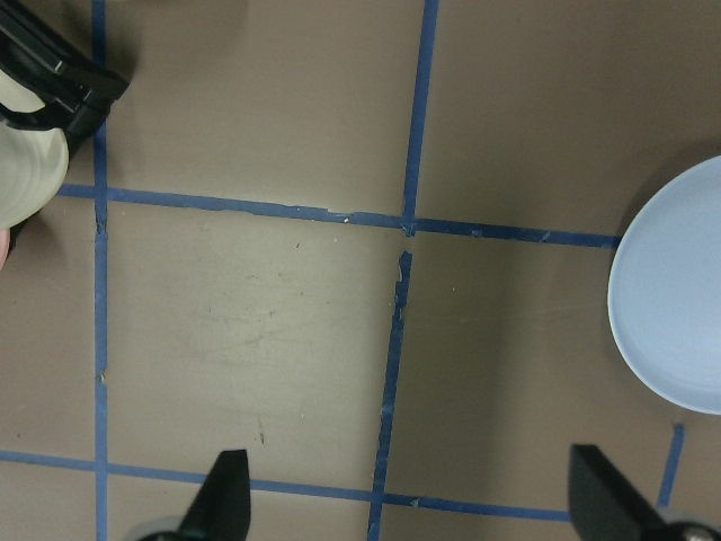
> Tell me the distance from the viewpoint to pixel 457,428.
435 millimeters
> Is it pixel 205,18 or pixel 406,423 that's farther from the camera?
pixel 406,423
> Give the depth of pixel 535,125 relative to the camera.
384 millimeters
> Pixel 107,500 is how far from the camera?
461 millimeters
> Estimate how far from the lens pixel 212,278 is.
416 millimeters
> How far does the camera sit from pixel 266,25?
376 millimeters
